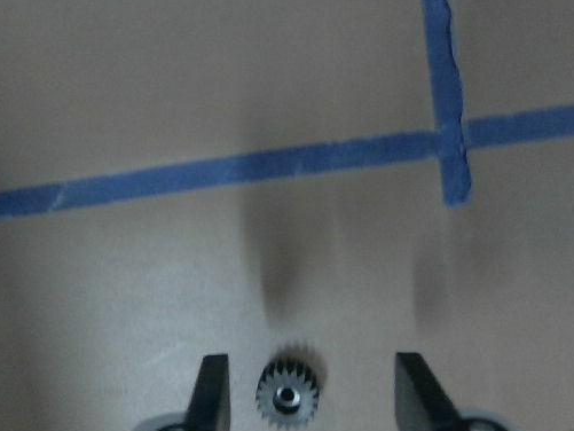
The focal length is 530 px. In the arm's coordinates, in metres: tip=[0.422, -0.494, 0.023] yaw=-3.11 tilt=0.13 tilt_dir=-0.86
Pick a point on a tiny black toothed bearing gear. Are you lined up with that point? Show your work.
Tiny black toothed bearing gear: pixel (288, 392)
Spot straight below the gripper: (312, 352)
Error right in the picture ≈ -0.009 m
Error up in the picture ≈ -0.013 m
Picture right, in the arm's axes = (cos(yaw), sin(yaw)) = (cos(-3.11), sin(-3.11)) = (-1.000, -0.032)
Picture up, in the arm's axes = (-sin(yaw), cos(yaw)) = (0.032, -1.000)
Move = error right · picture right + error up · picture up = -0.009 · (-1.000, -0.032) + (-0.013) · (0.032, -1.000) = (0.009, 0.013) m
Goal = tip + move = (0.422, -0.494) + (0.009, 0.013) = (0.431, -0.481) m
Distance to move = √(0.009² + 0.013²) = 0.016 m
Lined up (within 0.02 m)? 0.016 < 0.02, so yes
